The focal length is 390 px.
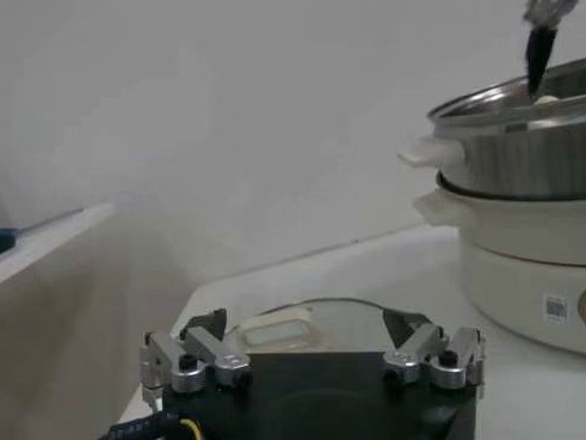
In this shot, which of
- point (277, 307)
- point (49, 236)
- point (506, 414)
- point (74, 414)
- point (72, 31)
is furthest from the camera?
point (74, 414)

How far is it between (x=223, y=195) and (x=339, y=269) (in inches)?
9.83

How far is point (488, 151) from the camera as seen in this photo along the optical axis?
0.319m

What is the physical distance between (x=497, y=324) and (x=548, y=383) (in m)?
0.088

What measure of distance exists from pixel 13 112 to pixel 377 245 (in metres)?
0.689

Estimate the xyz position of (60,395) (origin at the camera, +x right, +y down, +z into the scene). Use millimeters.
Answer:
(-517, 388, 850)

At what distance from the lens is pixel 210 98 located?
0.671 meters

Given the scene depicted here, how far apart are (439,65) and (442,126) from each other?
1.116 ft

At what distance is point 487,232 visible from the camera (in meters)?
0.356

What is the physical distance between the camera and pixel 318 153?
2.270 feet

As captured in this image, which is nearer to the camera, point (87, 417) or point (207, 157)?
point (207, 157)

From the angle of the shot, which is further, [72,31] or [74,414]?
[74,414]

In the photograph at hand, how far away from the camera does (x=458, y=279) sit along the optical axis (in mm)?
509

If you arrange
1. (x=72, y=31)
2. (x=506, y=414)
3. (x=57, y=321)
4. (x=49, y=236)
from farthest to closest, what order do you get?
(x=57, y=321)
(x=72, y=31)
(x=49, y=236)
(x=506, y=414)

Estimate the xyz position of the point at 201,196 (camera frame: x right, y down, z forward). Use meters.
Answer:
(-0.169, -0.043, 0.719)

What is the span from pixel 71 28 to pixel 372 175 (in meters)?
0.570

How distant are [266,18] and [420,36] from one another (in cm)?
25.0

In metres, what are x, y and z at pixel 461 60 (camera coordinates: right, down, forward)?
(0.274, -0.259, 0.642)

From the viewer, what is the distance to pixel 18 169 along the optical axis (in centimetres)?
71.4

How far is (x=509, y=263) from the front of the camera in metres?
0.349

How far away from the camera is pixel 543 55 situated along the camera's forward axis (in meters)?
0.374

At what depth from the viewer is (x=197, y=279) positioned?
765mm
